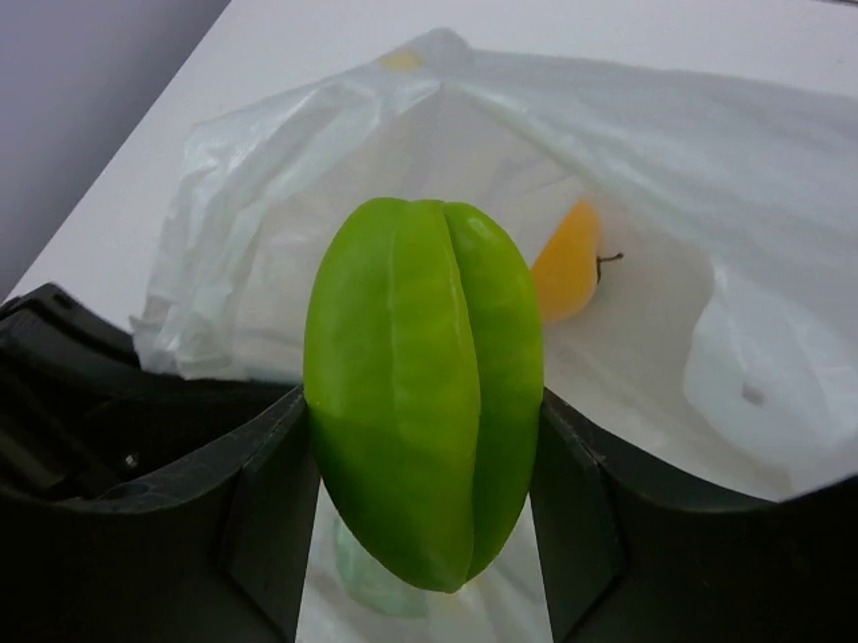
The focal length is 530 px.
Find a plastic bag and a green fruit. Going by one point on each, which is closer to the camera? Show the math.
Plastic bag: pixel (711, 351), depth ≈ 27.3 cm
Green fruit: pixel (424, 334), depth ≈ 10.4 cm
Comparison: 10.4 < 27.3
Answer: green fruit
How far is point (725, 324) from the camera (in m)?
0.27
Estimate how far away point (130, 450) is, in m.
0.19
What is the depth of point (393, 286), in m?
0.10
